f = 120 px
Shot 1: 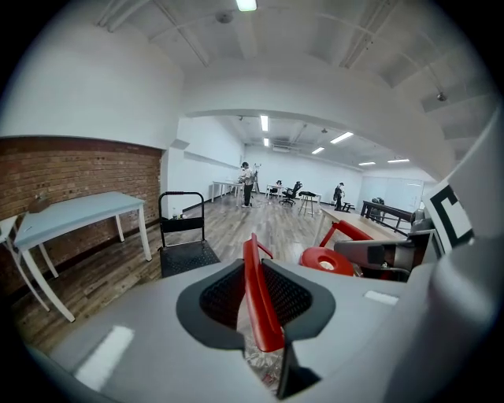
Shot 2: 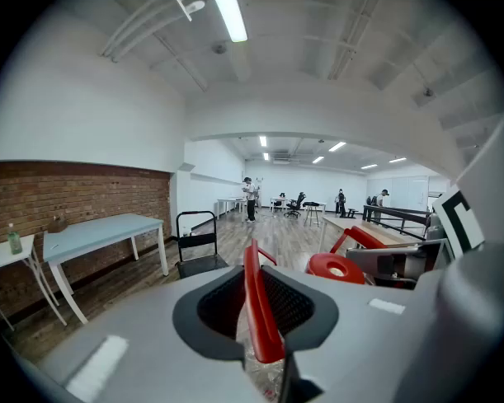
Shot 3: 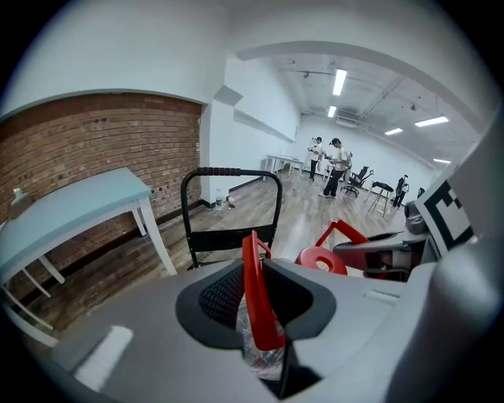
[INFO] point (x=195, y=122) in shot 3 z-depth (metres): 1.20
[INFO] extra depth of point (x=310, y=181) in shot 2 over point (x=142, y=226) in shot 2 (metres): 5.25
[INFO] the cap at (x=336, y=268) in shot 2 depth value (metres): 0.13
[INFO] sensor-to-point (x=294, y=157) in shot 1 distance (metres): 5.90
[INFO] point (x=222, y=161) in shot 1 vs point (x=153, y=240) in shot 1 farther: point (x=222, y=161) in shot 1
